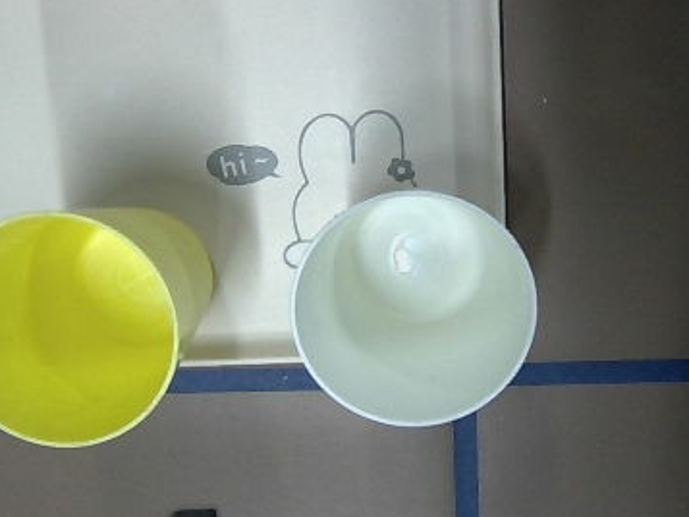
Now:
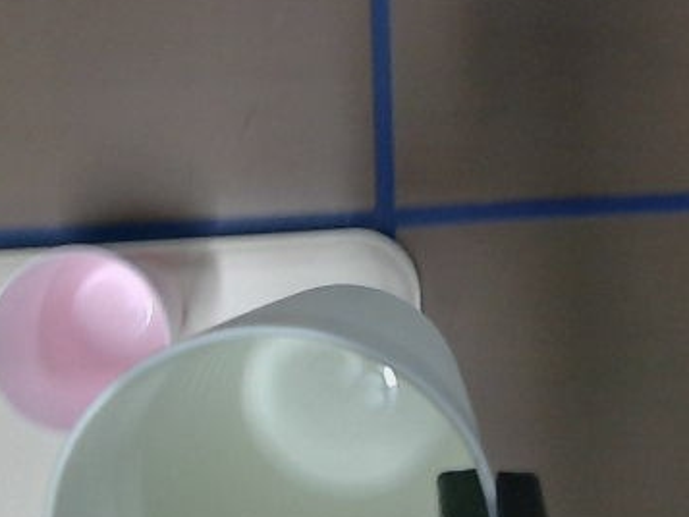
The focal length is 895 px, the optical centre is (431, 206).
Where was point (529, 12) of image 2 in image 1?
out of view
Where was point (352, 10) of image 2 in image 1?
out of view
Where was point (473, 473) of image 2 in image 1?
on the gripper
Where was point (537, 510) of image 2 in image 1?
on the gripper
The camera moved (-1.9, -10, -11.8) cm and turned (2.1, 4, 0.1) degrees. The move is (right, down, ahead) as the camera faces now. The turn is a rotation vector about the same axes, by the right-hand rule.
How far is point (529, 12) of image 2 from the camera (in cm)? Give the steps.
Match in image 1: out of view, so can't triangulate
Depth by eye ≈ 45.3 cm
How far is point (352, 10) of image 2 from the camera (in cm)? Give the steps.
Match in image 1: out of view, so can't triangulate
Depth by eye ≈ 44.8 cm
